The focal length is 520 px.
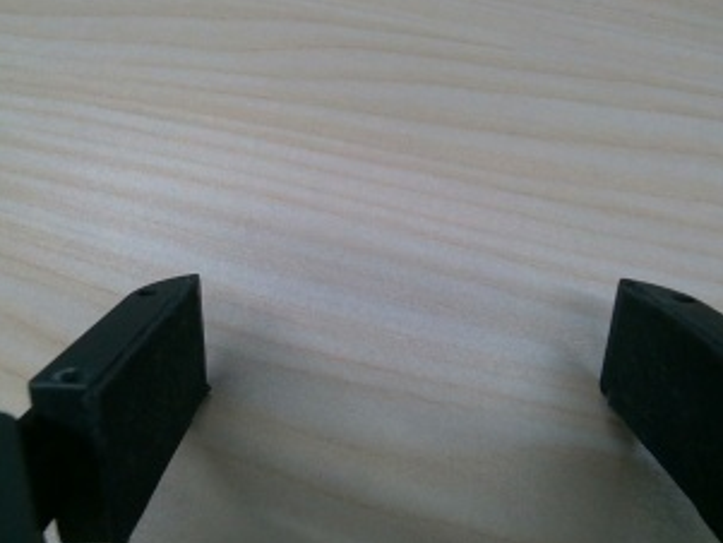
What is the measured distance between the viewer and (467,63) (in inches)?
5.83

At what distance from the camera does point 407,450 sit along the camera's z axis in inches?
3.78

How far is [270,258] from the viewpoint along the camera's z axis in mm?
116

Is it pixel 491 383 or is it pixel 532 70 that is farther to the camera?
pixel 532 70

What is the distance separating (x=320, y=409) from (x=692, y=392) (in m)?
0.061

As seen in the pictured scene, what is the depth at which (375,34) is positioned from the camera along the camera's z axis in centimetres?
15.4

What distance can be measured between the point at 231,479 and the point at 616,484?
0.069 meters

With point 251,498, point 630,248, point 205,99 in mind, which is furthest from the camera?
point 205,99

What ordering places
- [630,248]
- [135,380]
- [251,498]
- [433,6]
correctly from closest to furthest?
[135,380] → [251,498] → [630,248] → [433,6]

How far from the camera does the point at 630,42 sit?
15.3 cm

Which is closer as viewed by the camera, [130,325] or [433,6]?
[130,325]

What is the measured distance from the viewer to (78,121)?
13.5 centimetres

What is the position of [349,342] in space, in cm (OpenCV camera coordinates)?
(-0.2, 1.4, 10.6)

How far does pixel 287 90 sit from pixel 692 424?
4.69 inches

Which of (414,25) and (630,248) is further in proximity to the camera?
(414,25)

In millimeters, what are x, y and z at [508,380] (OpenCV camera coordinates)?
(29, 21, 103)

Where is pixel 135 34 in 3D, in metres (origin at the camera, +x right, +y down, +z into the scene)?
(-0.067, -0.070, 0.152)

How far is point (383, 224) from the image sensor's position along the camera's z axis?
121 millimetres

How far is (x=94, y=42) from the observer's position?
0.150 m

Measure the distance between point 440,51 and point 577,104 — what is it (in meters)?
0.041

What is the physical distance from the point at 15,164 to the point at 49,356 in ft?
0.180

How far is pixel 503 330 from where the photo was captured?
0.108 metres

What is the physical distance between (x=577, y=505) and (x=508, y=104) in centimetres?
9.8
